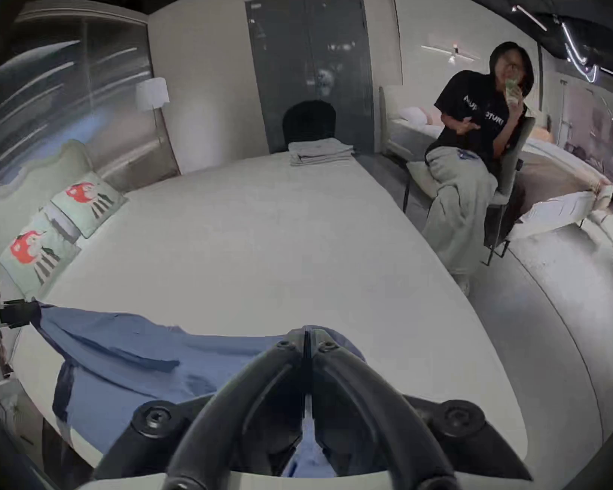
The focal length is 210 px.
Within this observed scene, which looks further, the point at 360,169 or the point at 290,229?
the point at 360,169

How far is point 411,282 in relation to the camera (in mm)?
366

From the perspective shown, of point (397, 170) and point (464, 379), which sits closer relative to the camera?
point (464, 379)

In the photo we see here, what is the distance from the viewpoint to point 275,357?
0.08 metres

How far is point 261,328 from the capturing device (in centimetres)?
33.0

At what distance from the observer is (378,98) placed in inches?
87.40

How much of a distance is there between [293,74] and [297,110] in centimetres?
94.6

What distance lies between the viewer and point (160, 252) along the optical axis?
542mm

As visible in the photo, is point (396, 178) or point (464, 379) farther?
point (396, 178)

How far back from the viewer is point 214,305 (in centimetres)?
37.7

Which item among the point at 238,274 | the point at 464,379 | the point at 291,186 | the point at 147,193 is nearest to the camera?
the point at 464,379

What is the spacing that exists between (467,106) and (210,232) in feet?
3.97

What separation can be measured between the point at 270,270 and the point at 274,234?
12.8 cm

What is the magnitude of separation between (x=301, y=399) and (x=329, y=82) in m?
2.91

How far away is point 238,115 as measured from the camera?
7.441ft

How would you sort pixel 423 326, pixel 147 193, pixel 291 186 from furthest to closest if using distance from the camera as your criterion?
pixel 147 193
pixel 291 186
pixel 423 326

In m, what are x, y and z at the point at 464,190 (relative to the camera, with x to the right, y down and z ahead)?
(0.511, -0.174, 0.550)

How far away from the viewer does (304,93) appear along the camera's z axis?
218.9 cm

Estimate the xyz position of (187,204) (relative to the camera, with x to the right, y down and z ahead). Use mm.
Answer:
(-491, -162, 780)

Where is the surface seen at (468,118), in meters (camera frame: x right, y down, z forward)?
(0.756, -0.591, 0.684)

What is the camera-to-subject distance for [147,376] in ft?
0.81

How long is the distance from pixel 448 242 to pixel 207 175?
1.20 m

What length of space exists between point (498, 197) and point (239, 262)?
3.642 feet
